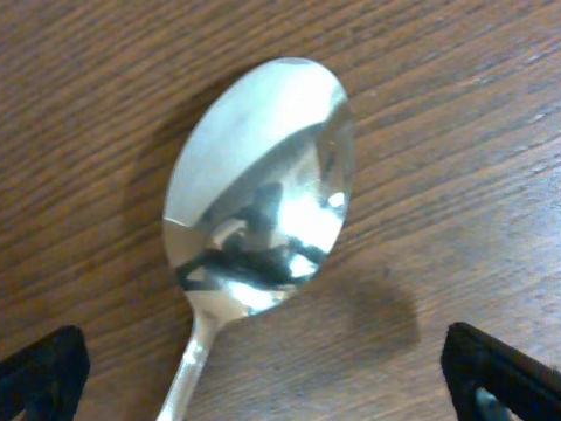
### How far apart are the jaw tips and the shiny metal spoon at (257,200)?
3.6cm

